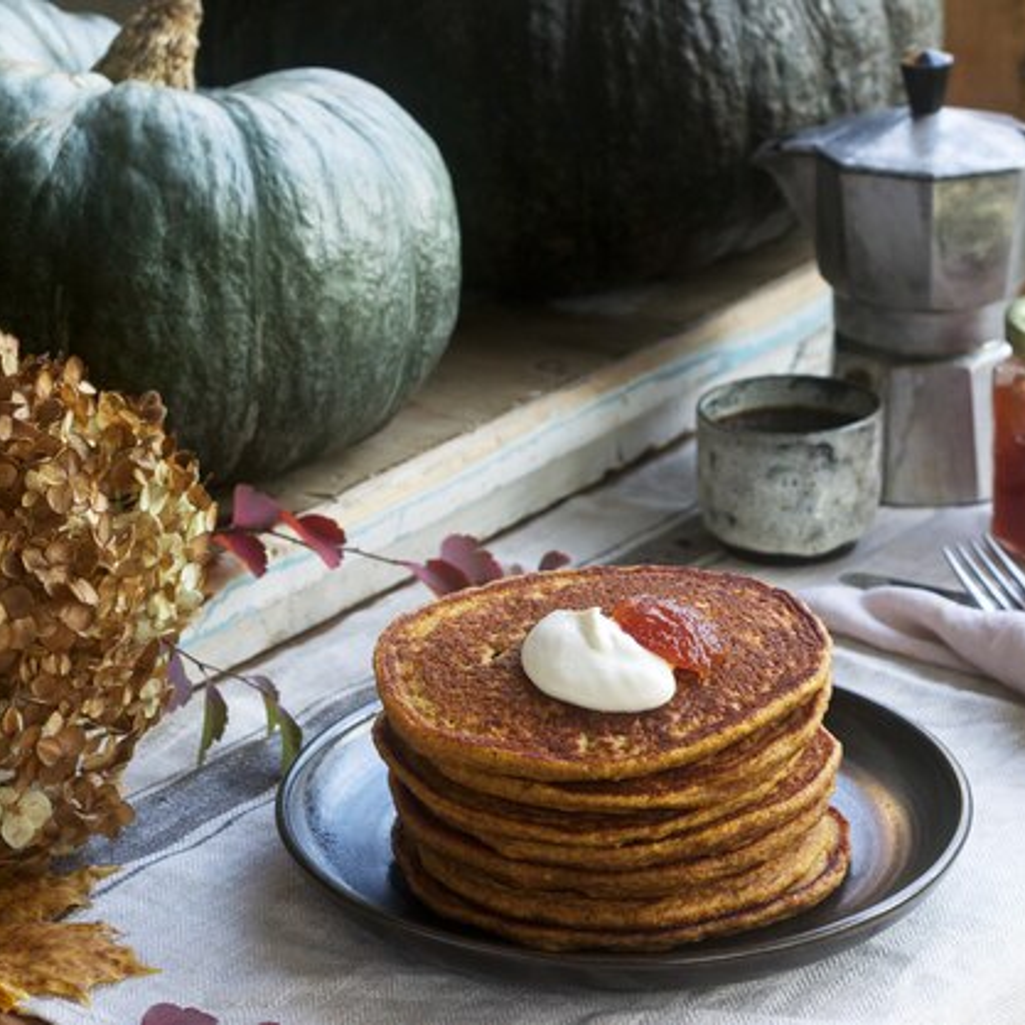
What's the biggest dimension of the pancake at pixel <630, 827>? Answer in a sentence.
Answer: The longest side of the pancake at pixel <630, 827> is approximately 130 millimeters.
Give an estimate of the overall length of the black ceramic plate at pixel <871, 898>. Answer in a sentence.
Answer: The longest measurement of the black ceramic plate at pixel <871, 898> is around 213 millimeters.
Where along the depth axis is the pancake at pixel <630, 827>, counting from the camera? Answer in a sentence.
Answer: Along the camera's viewing axis, the pancake at pixel <630, 827> is 988 millimeters out.
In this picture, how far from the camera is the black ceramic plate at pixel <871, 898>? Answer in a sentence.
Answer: The photo places the black ceramic plate at pixel <871, 898> at a depth of 1039 millimeters.
